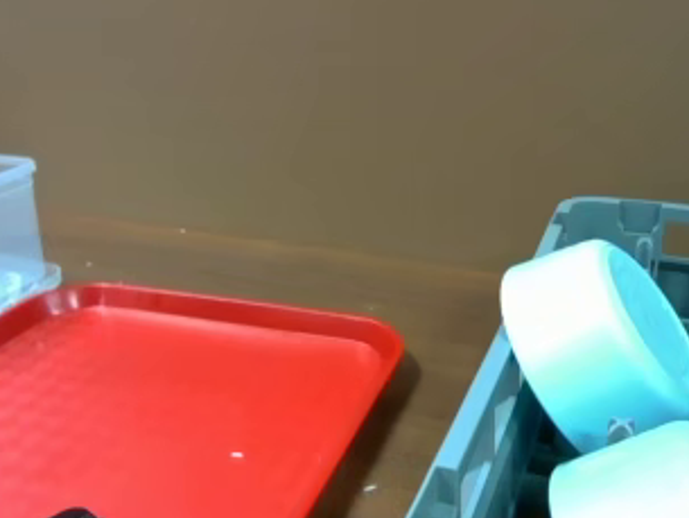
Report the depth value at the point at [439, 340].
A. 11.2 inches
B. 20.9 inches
B. 20.9 inches
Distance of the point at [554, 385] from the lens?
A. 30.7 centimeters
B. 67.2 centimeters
A. 30.7 centimeters
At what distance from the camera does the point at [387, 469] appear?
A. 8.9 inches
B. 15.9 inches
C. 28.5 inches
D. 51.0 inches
B. 15.9 inches
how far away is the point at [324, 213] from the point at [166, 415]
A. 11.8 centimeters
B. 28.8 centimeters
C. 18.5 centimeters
B. 28.8 centimeters
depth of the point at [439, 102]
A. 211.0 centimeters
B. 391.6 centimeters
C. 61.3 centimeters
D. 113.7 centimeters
C. 61.3 centimeters
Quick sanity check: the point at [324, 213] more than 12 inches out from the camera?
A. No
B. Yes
B. Yes
